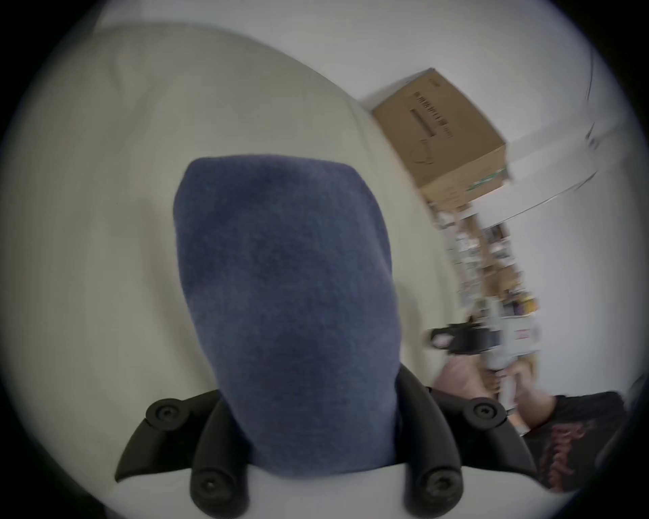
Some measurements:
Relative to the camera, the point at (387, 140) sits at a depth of 0.740 meters.
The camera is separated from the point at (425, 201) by 0.773 meters.
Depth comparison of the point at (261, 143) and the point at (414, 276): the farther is the point at (414, 276).
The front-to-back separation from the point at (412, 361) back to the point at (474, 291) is 0.519 meters.
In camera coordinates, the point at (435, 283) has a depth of 0.456 meters.
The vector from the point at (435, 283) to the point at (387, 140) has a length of 0.671 meters.
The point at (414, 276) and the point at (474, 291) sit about 0.735 meters from each other.
